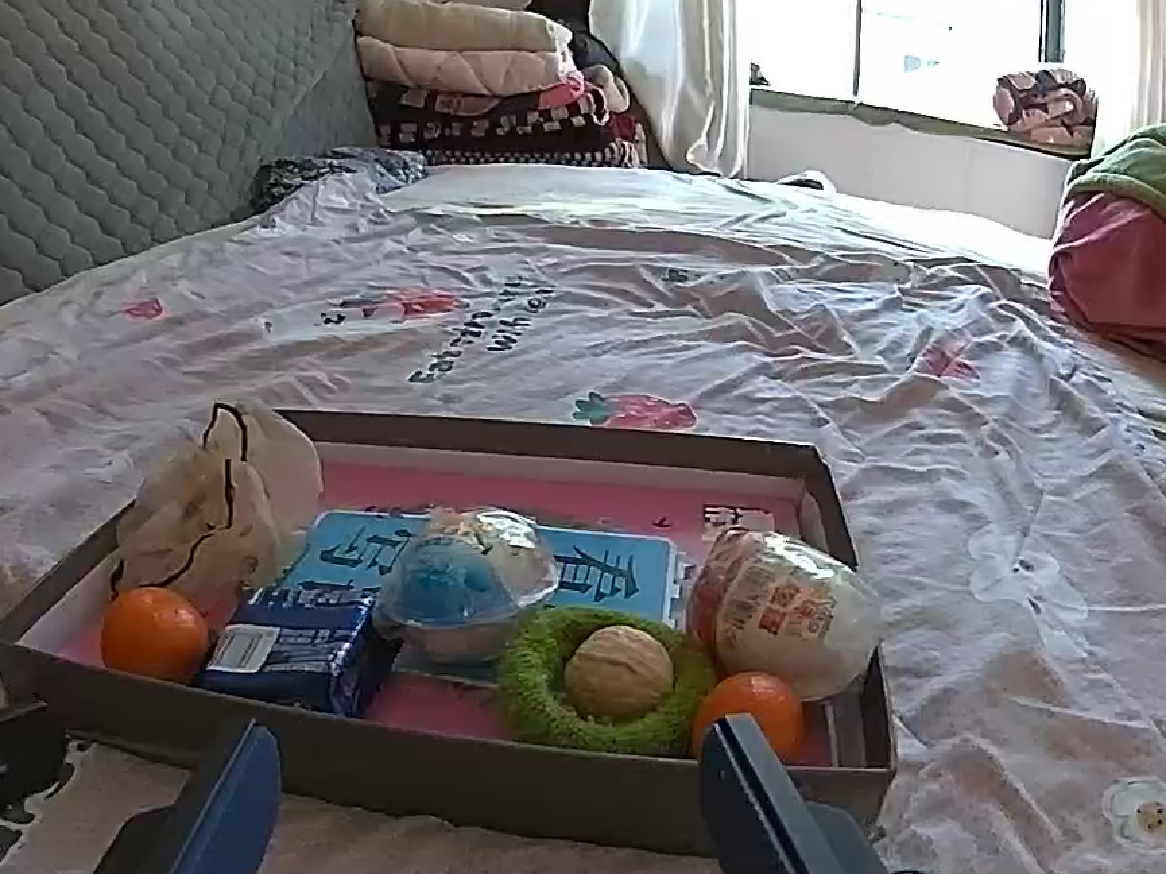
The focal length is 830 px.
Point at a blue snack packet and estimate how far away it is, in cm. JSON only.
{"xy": [289, 648], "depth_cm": 26.2}
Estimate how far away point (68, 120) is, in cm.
91.0
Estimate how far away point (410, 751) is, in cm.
22.2
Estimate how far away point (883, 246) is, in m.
1.069
